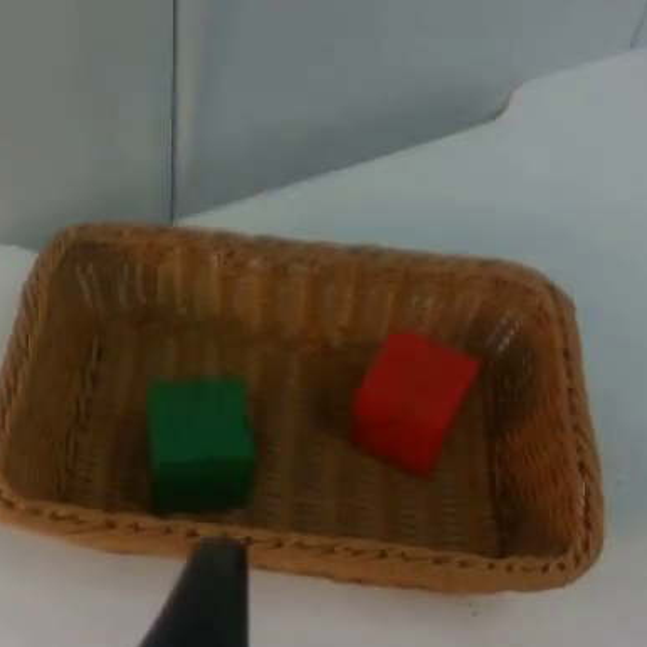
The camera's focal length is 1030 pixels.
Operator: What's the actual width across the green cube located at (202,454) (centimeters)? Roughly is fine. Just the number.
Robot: 5
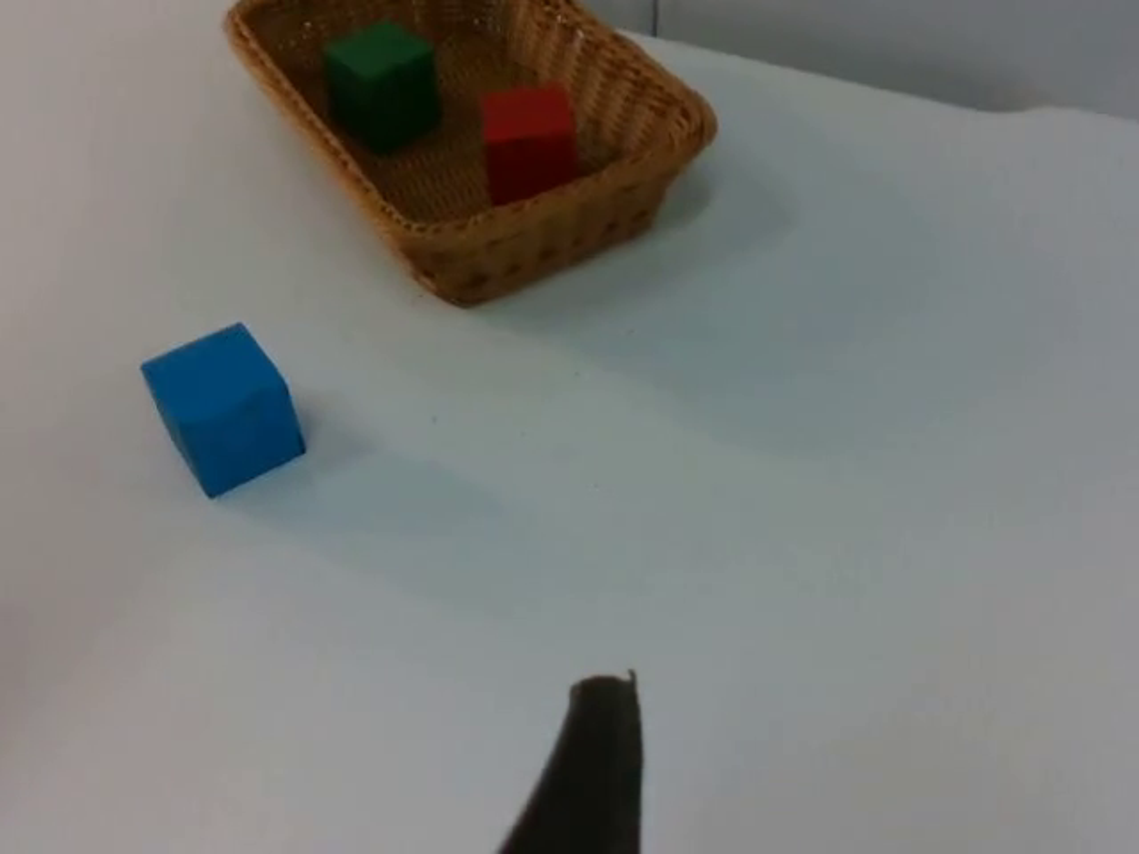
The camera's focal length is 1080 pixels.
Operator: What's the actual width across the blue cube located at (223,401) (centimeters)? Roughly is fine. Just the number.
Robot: 5
